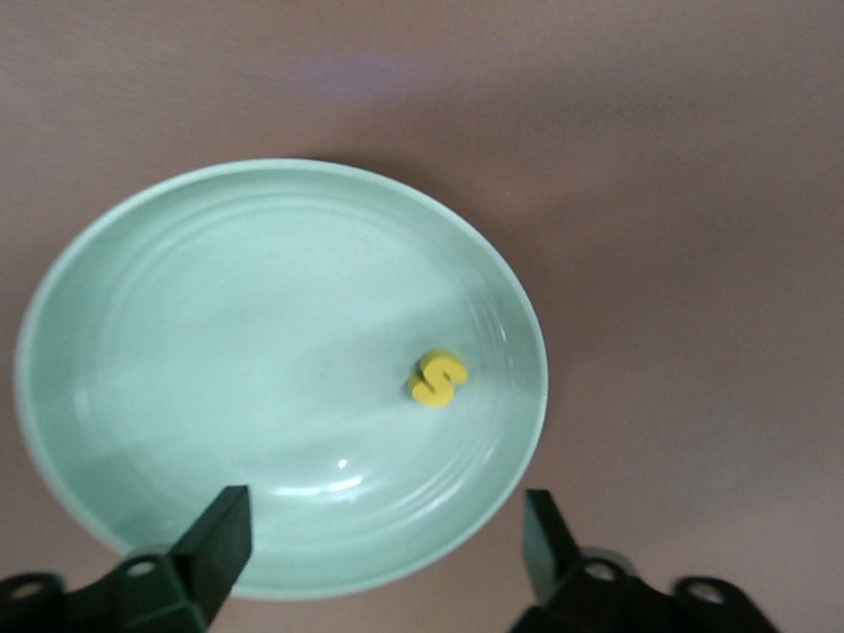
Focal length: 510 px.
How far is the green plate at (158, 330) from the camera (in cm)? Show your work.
Real span ≈ 19.5 cm
Edges: (42, 282), (524, 470)
Span in pixels = √((524 - 42)² + (470 - 282)²) = 517 px
Depth = focal length × real span / span in pixels = 510 × 19.5 / 517 = 19.2 cm
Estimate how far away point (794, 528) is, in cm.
30.5
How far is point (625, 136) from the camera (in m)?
0.198
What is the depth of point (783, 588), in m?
0.328
